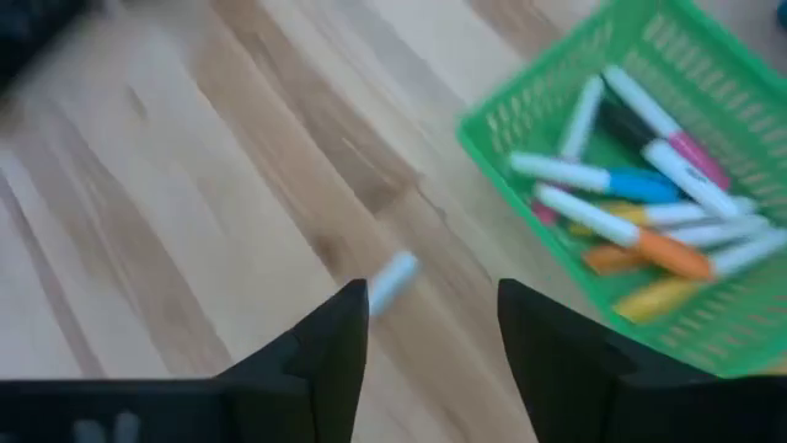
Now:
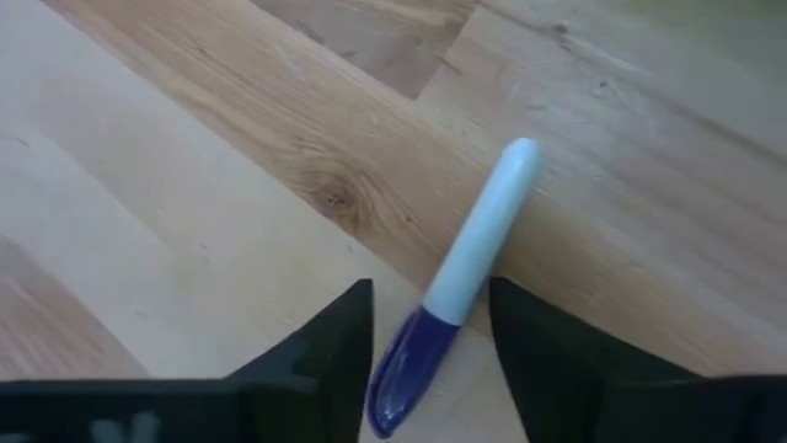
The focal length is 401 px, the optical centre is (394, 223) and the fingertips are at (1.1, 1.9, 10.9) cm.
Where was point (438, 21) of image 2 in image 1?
[392, 184]
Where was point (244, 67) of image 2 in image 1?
[302, 173]
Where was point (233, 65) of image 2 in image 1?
[297, 171]
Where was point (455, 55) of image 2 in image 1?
[395, 202]
